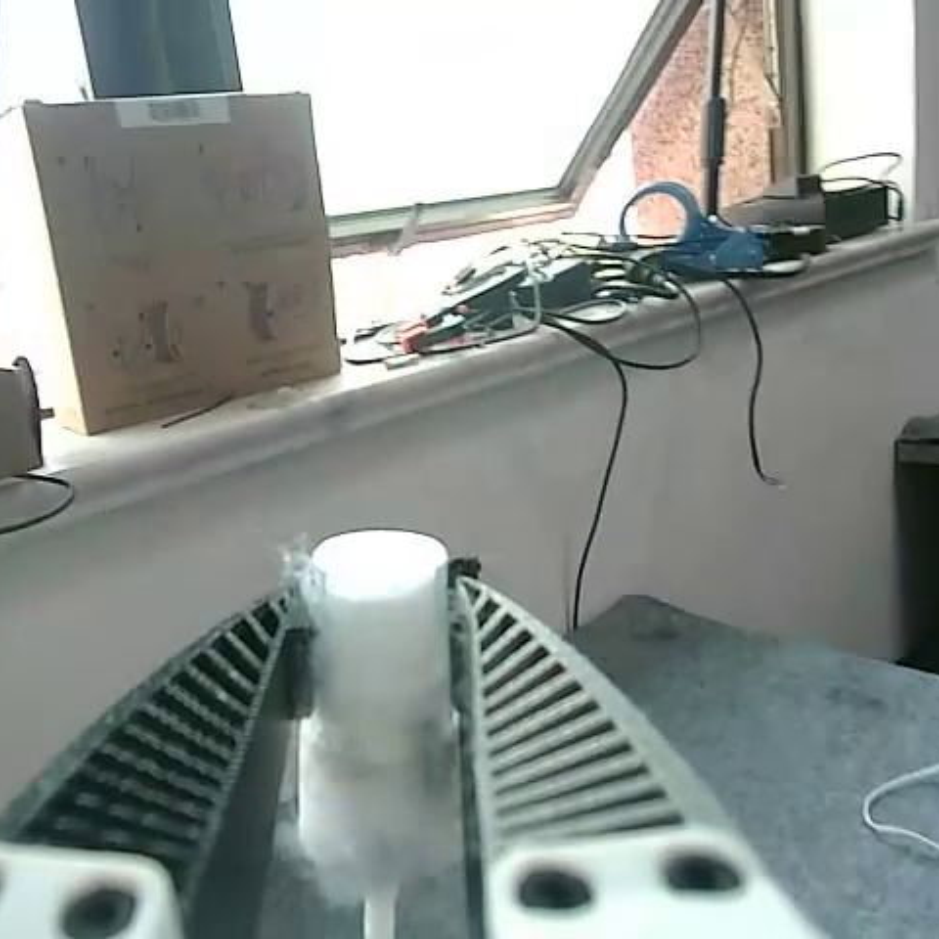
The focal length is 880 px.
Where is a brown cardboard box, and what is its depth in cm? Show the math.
Location: (163, 235)
Endpoints: (145, 98), (173, 412)
Apparent span = √((173 − 145)² + (412 − 98)²) = 315 px
Physical span ≈ 18.7 cm
Depth = focal length × physical span ÷ apparent span = 880 × 18.7 ÷ 315 = 52.2 cm
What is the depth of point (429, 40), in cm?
123.6
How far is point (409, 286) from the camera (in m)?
1.293
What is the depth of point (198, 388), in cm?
56.1
